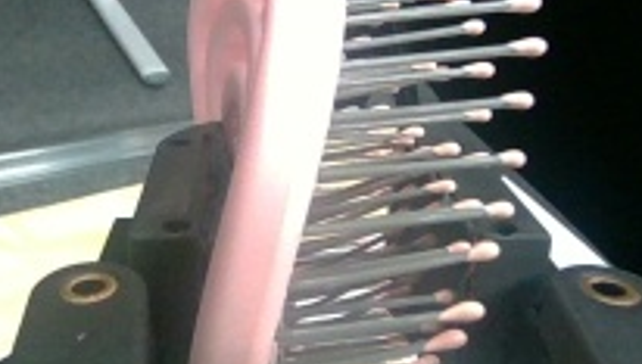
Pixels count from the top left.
What depth would a depth sensor at the camera report for the surface at (503, 275)? Report lengths in cm.
about 8.4 centimetres
What depth would a depth sensor at the camera report for the surface at (574, 157)? Report lengths in cm.
about 108.6 centimetres
What depth would a depth sensor at the camera report for the surface at (303, 85)? Report lengths in cm.
about 6.4 centimetres
What depth would a depth sensor at the camera report for the surface at (596, 1)? Report lengths in cm.
about 102.1 centimetres
What depth would a depth sensor at the camera report for the surface at (612, 312)? Report lengths in cm.
about 7.4 centimetres
What depth would a depth sensor at the camera report for the surface at (578, 144)? Report lengths in cm.
about 108.0 centimetres
From the camera, how far is the surface at (172, 278)? Report lengths in cm.
about 7.9 centimetres
Roughly how far is the surface at (574, 157) from the surface at (303, 85) in the actual scene? Report lengths in cm.
about 109.3 centimetres
